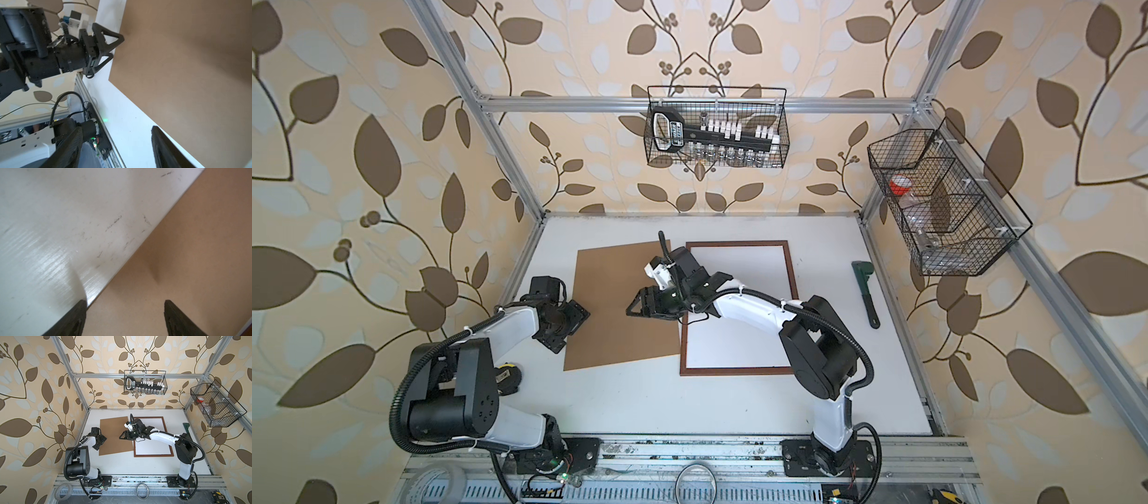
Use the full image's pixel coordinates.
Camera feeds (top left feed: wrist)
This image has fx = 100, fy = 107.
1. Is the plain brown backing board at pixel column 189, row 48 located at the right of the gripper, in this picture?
Yes.
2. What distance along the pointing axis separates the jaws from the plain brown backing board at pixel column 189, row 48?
Around 4.1 in.
